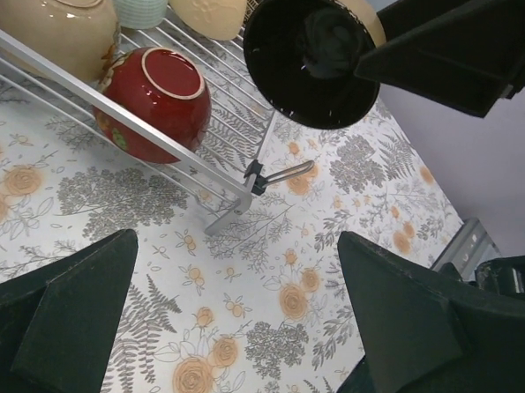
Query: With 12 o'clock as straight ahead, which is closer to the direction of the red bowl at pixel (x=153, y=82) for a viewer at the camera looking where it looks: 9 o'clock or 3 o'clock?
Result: 9 o'clock
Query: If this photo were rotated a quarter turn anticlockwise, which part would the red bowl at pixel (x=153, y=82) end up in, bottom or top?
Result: bottom
